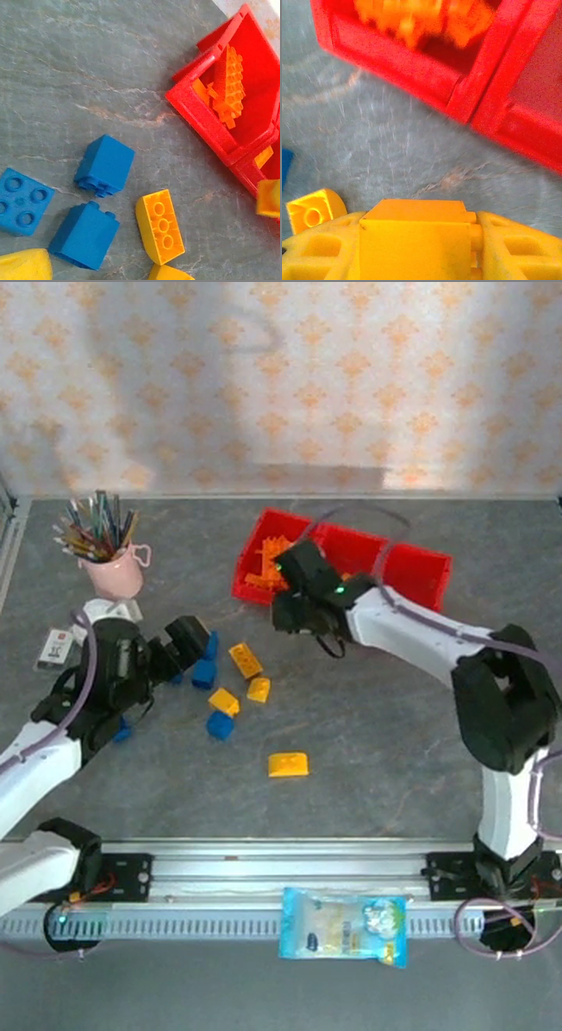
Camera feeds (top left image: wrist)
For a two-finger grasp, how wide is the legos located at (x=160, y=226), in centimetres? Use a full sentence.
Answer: Side to side, the width of the legos located at (x=160, y=226) is about 3.6 centimetres.
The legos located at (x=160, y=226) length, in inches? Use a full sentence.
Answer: A ruler laid along the legos located at (x=160, y=226) would read about 2.5 inches.
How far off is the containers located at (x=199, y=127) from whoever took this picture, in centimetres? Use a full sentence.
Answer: The distance from the camera to the containers located at (x=199, y=127) is 30.5 centimetres.
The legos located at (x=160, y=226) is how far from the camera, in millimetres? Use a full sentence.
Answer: From the lens, the legos located at (x=160, y=226) is about 257 millimetres away.
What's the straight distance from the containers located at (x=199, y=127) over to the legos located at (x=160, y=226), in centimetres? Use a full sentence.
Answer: The containers located at (x=199, y=127) and the legos located at (x=160, y=226) sit about 12.0 centimetres from each other.
